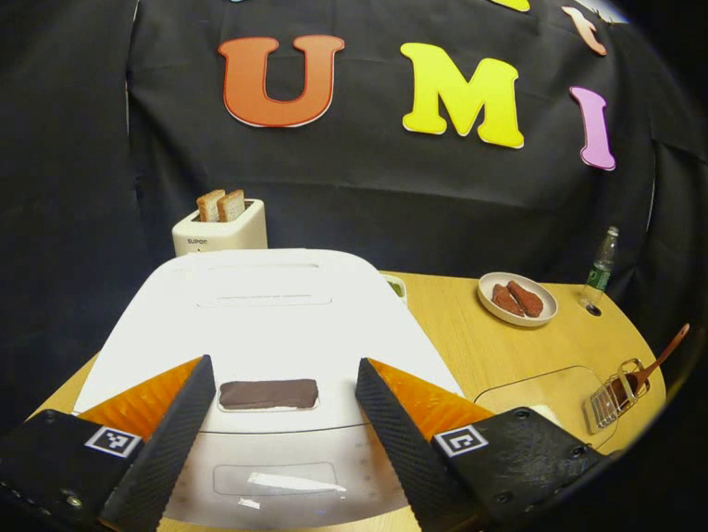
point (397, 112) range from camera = 59.8 cm
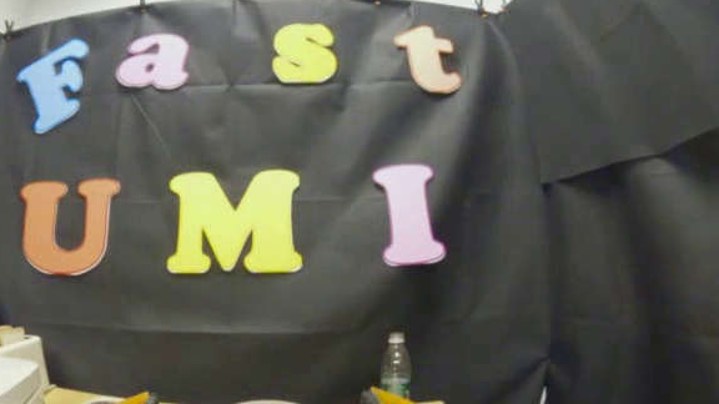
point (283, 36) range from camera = 117.8 cm
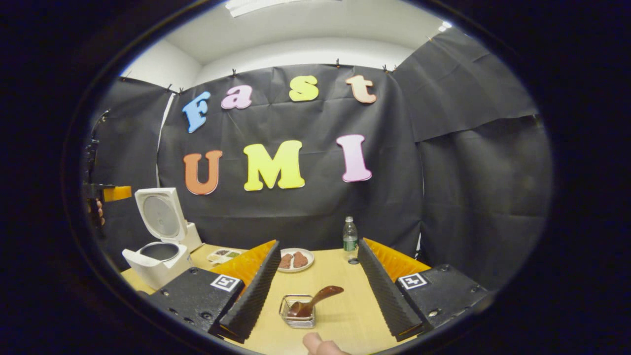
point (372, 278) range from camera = 9.6 cm
